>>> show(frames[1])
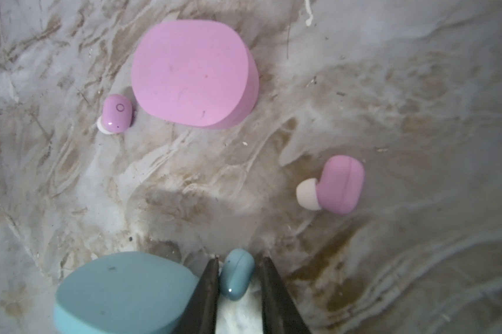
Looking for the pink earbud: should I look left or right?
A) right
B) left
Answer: A) right
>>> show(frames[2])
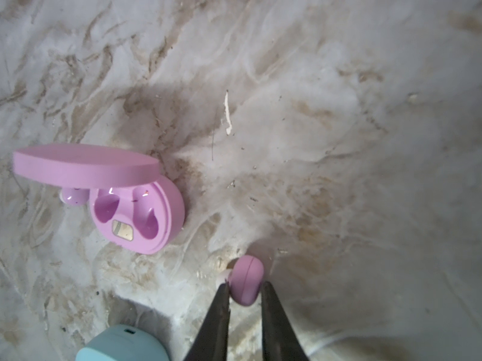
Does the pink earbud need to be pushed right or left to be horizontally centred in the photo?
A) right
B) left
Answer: A) right
